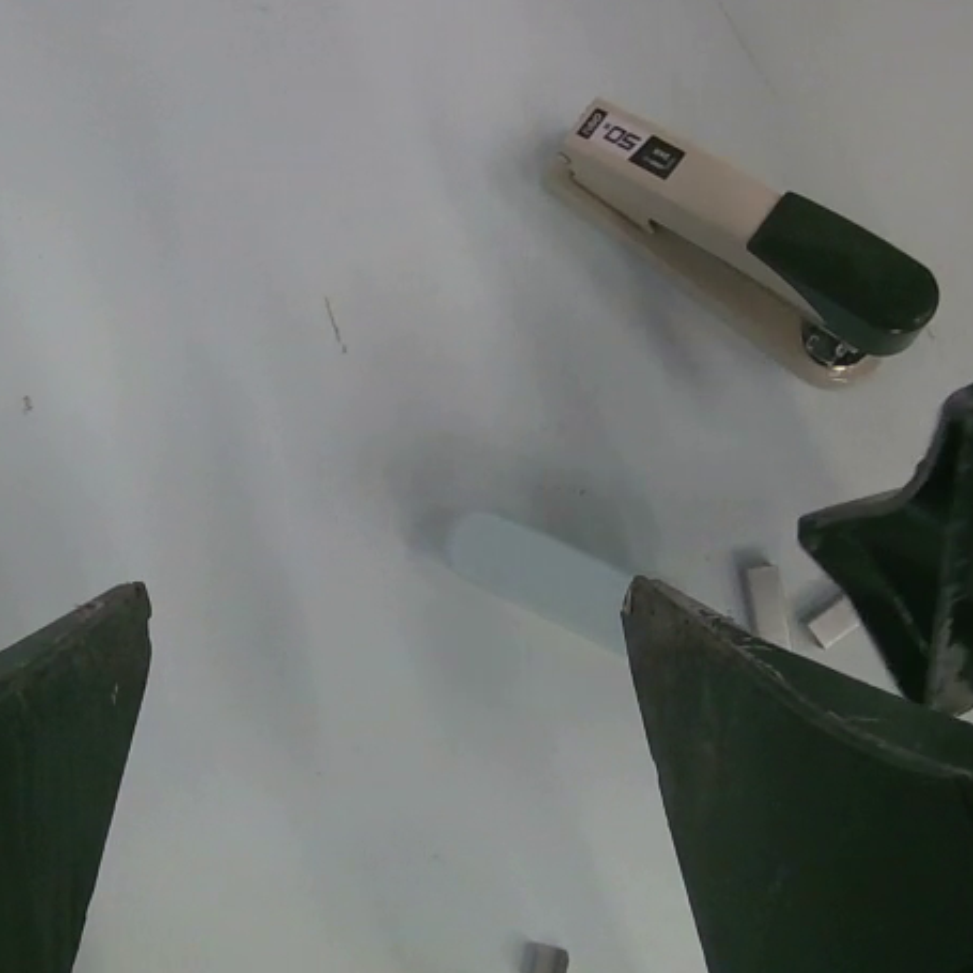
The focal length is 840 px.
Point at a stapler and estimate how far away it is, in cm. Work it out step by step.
Location: (828, 296)
Opposite edges: (569, 135), (903, 347)
Apparent size = √((903 - 569)² + (347 - 135)²) = 396 px
Real size ≈ 14.3 cm
Distance from the camera = focal length · real size / apparent size = 840 · 14.3 / 396 = 30.3 cm
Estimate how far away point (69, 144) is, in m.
0.361
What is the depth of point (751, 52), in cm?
34.3
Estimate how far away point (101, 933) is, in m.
0.344
